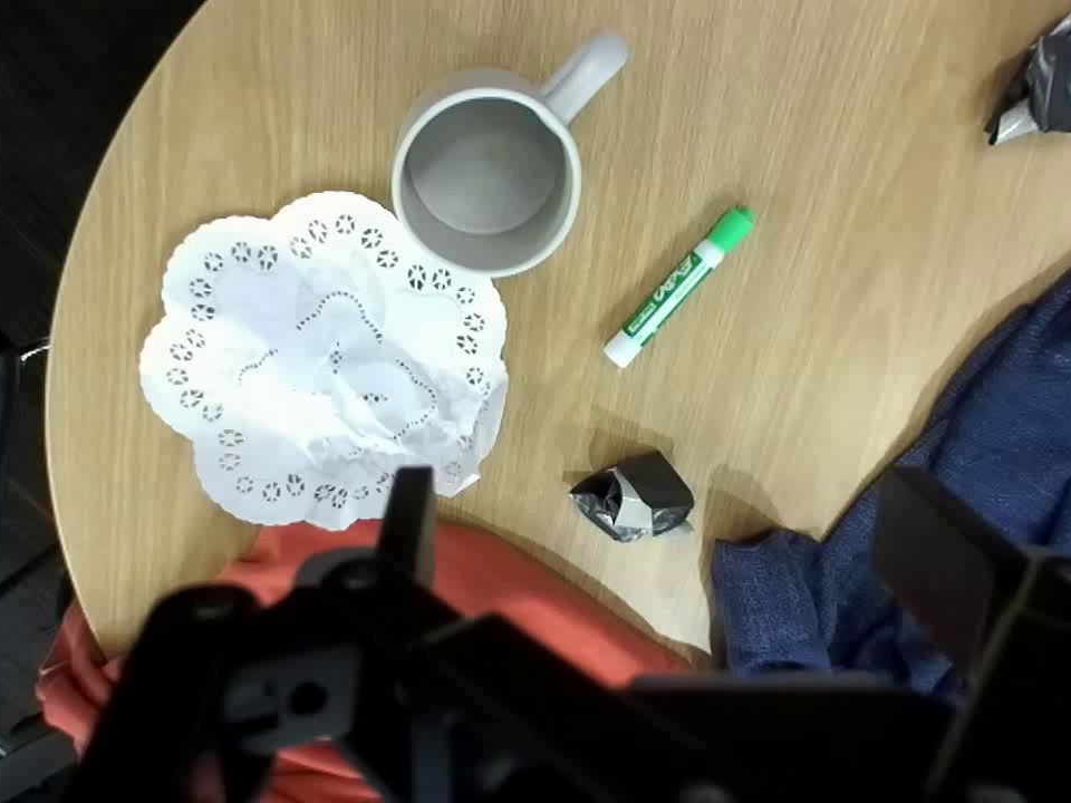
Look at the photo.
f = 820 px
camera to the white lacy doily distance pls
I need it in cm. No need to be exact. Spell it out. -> fifty-one centimetres
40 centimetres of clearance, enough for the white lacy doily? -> yes
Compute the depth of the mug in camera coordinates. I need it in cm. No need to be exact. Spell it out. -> forty-six centimetres
